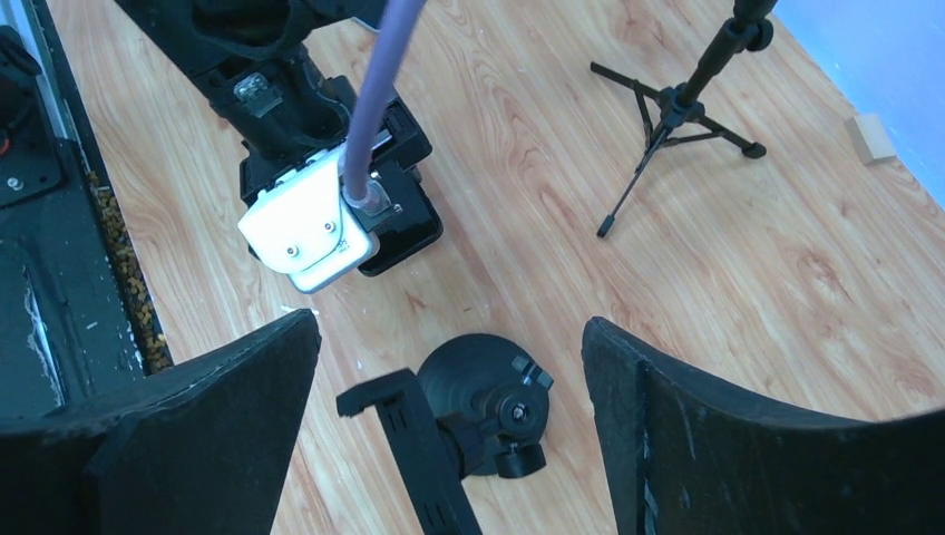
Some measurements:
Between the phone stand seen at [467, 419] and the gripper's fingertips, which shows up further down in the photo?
The phone stand seen at [467, 419].
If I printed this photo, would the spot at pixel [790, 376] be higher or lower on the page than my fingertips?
Lower.
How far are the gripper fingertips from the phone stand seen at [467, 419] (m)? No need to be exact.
0.06m.
